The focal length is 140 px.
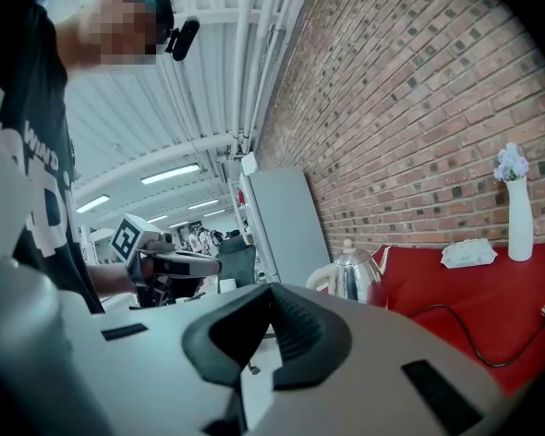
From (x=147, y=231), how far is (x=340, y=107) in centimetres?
107.3

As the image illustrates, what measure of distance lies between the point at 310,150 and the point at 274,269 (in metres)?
1.04

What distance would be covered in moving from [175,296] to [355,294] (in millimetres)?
403

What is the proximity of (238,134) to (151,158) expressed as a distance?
1.71 m

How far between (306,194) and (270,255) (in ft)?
2.00

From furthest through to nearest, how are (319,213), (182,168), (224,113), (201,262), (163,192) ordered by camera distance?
1. (163,192)
2. (182,168)
3. (224,113)
4. (319,213)
5. (201,262)

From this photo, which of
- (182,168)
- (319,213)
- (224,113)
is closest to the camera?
(319,213)

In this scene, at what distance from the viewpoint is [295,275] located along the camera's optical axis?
1.10 m

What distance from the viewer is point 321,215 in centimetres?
126.1

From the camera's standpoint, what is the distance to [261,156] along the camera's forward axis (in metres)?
2.46

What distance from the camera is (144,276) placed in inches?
6.32

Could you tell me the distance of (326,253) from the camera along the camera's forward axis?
1.20 metres

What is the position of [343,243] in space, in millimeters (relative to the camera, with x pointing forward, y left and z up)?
(1073, -581, -210)

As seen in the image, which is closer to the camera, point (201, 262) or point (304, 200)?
point (201, 262)

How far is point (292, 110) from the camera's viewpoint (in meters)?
1.14

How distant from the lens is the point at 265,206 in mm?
1097

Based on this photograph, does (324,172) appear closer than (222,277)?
Yes

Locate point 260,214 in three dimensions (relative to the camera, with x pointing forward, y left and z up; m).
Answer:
(1.080, 0.090, 0.025)

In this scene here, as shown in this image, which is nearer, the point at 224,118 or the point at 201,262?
the point at 201,262

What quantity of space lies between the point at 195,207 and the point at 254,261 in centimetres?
373.0

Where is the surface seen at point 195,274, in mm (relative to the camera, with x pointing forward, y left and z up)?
(187, 116, -87)

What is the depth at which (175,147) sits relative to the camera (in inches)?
81.86

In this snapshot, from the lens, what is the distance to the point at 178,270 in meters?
0.18
